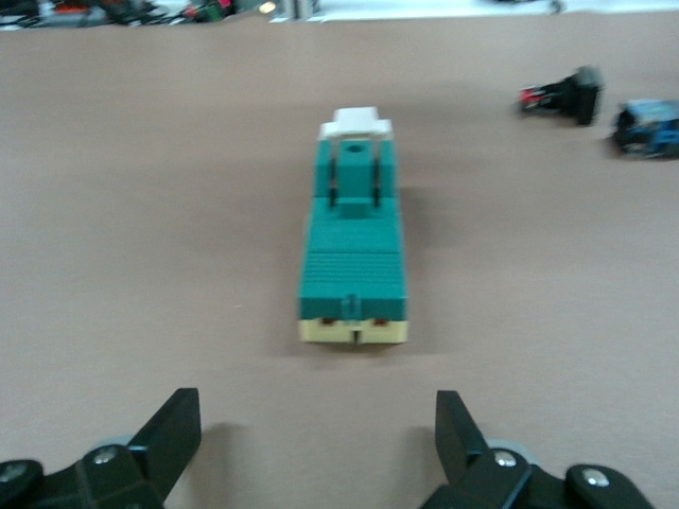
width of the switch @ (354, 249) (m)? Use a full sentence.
The switch @ (354, 249) is roughly 0.044 metres across.
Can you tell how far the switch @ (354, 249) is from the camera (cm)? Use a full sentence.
The switch @ (354, 249) lies at roughly 18.0 centimetres from the camera.
